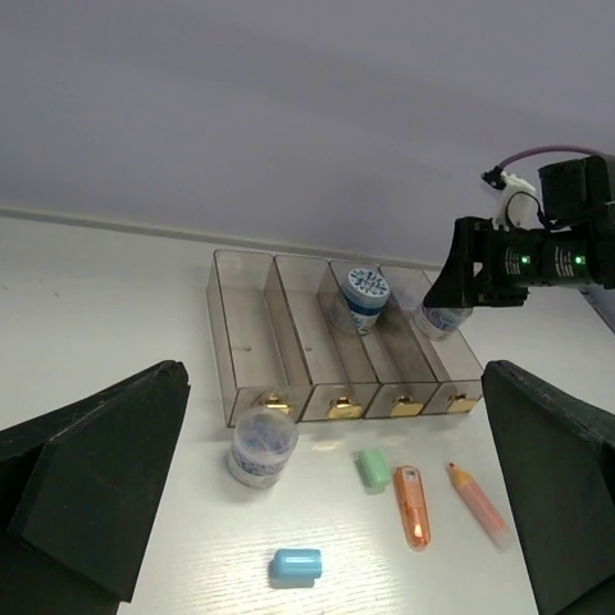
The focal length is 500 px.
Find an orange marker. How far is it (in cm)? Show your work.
Position in the image: (408, 477)
Opposite edges: (404, 467), (421, 549)
Apparent size = √((421 - 404)² + (549 - 467)²) = 84 px
Physical size ≈ 8.1 cm
Depth = focal length · physical size / apparent size = 500 · 8.1 / 84 = 48.2 cm
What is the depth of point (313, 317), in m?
0.686
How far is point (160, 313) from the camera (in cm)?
59.7
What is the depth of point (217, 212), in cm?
74.9
